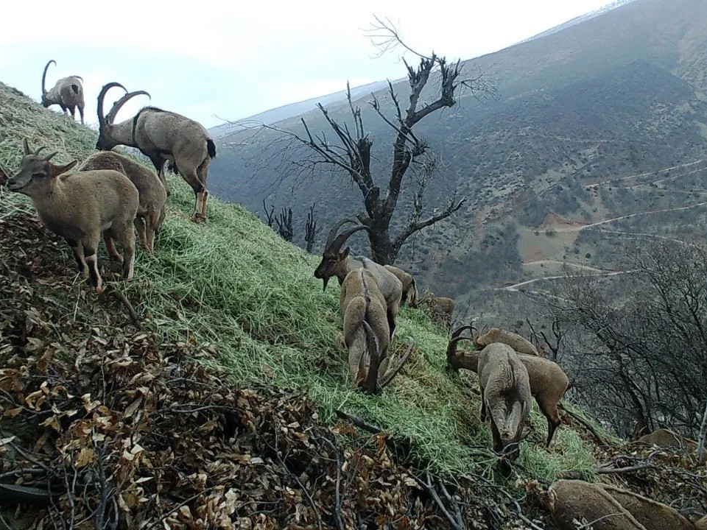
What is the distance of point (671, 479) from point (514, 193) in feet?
111

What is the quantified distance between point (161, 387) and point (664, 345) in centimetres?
1526

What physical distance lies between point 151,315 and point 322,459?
77.7 inches

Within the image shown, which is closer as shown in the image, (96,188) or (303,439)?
(303,439)

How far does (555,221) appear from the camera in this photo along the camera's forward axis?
1488 inches

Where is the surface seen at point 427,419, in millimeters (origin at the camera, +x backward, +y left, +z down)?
(-5003, -746, 1565)

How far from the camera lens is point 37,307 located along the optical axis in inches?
139

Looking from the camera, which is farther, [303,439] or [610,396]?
[610,396]

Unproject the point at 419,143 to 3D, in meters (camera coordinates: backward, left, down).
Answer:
(-12.90, -1.71, -3.17)

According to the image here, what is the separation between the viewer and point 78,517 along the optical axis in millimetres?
2391

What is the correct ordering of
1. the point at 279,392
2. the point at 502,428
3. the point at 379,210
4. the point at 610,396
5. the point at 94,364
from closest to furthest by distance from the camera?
the point at 94,364 < the point at 279,392 < the point at 502,428 < the point at 379,210 < the point at 610,396

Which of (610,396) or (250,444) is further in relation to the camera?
(610,396)

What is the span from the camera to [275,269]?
22.4 ft

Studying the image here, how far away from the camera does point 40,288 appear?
3.76m

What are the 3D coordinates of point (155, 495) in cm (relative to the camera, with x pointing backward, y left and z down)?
(-260, 106, 124)

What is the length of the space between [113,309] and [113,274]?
51 cm

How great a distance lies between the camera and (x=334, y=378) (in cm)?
510

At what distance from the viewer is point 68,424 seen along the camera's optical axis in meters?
2.84

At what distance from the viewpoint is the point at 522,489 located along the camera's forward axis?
470cm

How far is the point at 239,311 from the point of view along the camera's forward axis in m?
5.18

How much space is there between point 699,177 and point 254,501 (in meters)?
44.5

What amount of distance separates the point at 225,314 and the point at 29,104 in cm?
635

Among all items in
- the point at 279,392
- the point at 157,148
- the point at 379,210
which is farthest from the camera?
the point at 379,210
